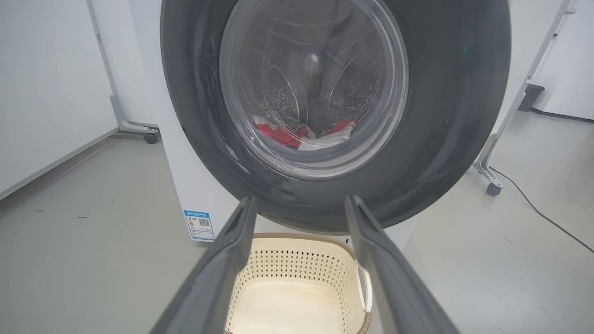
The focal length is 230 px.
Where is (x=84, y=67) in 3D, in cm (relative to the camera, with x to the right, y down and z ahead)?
(-82.3, -42.3, 83.9)

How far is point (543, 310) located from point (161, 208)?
1.113 metres

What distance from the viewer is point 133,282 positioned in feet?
1.737

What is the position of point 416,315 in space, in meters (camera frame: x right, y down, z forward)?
(0.030, 0.034, 0.055)

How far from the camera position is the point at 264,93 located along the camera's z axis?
429 mm

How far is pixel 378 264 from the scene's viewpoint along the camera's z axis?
0.236 feet

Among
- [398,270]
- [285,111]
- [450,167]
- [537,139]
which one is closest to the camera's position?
[398,270]

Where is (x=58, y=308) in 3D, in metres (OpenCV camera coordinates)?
(-0.515, 0.284, 0.458)

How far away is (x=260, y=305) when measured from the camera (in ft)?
1.670

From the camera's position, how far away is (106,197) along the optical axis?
75.9 centimetres

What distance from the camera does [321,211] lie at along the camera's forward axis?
15.08 inches

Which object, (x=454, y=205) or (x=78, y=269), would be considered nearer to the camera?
(x=78, y=269)

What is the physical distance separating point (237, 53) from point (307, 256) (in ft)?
1.433

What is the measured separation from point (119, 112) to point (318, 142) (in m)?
1.068

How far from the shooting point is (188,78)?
1.156 feet

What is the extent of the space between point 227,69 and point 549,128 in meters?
2.897

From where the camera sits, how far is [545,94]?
2248mm

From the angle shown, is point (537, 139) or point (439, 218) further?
point (537, 139)

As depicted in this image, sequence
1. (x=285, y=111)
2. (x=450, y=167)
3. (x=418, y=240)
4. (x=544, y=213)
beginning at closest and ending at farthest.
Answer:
(x=450, y=167) → (x=285, y=111) → (x=418, y=240) → (x=544, y=213)

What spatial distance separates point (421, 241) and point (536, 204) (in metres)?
0.667

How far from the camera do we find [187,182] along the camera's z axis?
19.81 inches

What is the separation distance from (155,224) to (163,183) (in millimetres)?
220

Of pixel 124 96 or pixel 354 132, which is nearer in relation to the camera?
pixel 354 132
